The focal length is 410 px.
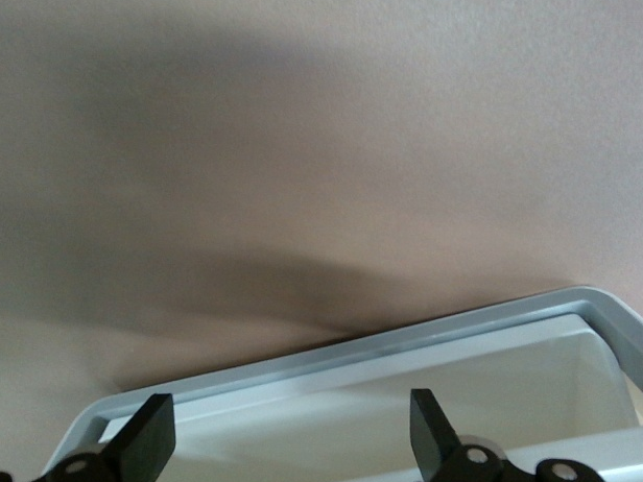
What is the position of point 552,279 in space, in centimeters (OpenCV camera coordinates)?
(11.0, 1.8, 19.1)

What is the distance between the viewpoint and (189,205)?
171mm

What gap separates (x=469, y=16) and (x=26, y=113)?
0.16m

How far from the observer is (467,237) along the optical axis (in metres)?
0.18

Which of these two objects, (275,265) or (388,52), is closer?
(388,52)

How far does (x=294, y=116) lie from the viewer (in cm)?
15.3

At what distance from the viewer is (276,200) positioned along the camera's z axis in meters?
0.17

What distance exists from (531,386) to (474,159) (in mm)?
111

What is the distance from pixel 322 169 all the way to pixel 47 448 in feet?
0.83

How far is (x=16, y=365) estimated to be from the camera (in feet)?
0.71

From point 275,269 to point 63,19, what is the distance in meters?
0.12

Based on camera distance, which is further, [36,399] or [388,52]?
[36,399]

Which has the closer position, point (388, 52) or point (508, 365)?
point (388, 52)

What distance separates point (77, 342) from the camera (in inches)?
8.22

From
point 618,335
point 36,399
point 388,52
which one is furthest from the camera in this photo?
point 36,399

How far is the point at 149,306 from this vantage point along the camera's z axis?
197 millimetres

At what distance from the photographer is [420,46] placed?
14.2cm

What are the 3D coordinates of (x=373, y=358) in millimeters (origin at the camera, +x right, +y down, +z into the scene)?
(25, 56, 193)

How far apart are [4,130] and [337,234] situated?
0.14m

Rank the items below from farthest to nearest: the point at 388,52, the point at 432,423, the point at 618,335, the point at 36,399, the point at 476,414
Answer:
the point at 36,399, the point at 476,414, the point at 618,335, the point at 388,52, the point at 432,423

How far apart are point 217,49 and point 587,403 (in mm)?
218

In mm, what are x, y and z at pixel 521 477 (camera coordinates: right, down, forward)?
(51, 60, 101)

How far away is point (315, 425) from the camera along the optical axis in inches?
7.85
